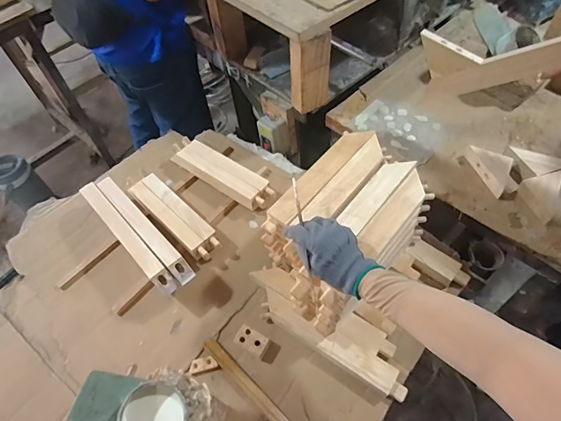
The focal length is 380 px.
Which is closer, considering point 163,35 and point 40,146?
point 163,35

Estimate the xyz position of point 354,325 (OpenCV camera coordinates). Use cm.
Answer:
(13.1, 20.3, 67.5)

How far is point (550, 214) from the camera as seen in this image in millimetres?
684

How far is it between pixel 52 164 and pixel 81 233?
1429 mm

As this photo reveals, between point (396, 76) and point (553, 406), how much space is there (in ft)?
2.643

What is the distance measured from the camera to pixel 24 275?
81.3 centimetres

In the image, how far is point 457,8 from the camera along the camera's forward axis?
3.702ft

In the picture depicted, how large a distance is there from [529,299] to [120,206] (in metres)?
0.850

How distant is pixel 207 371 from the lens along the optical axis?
671mm

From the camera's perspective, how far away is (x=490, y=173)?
730 mm

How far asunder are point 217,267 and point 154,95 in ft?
2.271

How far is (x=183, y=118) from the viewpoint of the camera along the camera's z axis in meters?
1.243

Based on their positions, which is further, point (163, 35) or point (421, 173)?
point (163, 35)

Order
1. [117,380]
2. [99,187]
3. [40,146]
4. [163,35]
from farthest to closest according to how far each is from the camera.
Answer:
[40,146], [163,35], [99,187], [117,380]

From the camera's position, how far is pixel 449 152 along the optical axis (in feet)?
2.587

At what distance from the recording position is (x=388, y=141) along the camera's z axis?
0.817m

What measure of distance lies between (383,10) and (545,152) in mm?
515

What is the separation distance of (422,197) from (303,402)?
39.5 cm

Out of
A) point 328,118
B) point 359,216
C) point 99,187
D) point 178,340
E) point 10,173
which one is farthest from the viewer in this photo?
point 10,173

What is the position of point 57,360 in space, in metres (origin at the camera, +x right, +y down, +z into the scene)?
(-0.412, 0.277, 0.706)

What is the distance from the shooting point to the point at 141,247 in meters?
0.702

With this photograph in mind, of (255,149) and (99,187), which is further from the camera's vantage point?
(255,149)

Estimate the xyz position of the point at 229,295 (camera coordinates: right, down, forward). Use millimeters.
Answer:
(-100, 166, 747)
